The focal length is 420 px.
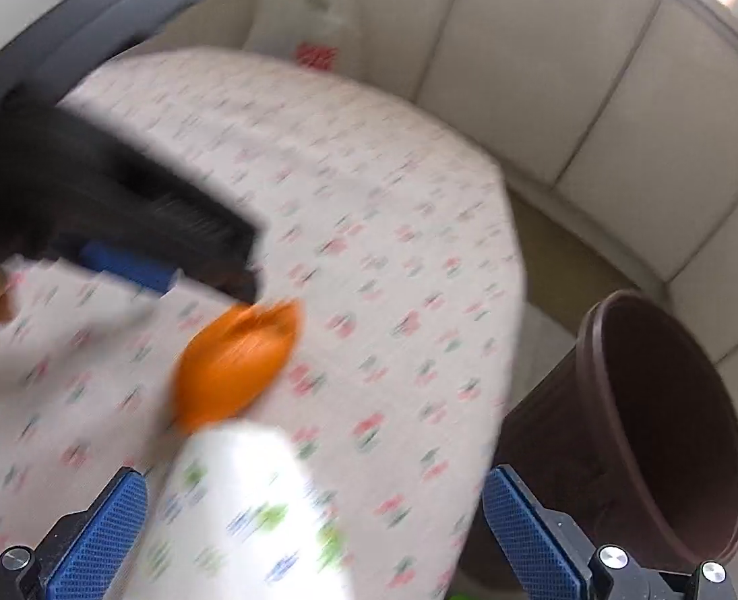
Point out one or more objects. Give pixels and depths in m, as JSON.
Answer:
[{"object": "brown plastic bin", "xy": [662, 428], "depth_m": 0.379}, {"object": "white plastic bag", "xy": [308, 17], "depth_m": 0.760}, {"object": "white paper cup", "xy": [244, 543], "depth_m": 0.122}]

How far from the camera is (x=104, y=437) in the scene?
0.159 m

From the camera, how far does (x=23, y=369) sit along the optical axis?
0.163 meters

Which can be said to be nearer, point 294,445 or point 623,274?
point 294,445

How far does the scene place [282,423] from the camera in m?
0.195

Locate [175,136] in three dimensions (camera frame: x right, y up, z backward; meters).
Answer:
(-0.173, 0.158, -0.337)

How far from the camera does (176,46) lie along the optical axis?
694mm

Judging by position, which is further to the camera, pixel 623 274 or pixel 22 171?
pixel 623 274

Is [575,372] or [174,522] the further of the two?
[575,372]

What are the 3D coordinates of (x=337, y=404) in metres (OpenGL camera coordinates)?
(-0.016, -0.054, -0.211)

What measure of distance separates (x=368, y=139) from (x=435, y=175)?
0.079m

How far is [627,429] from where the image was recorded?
0.422 m

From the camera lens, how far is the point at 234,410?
0.180 metres

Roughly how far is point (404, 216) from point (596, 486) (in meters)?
0.251

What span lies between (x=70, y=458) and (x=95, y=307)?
0.300 feet

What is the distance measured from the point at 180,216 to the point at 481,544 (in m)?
0.435

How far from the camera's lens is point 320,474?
0.603 ft

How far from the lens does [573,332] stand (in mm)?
763
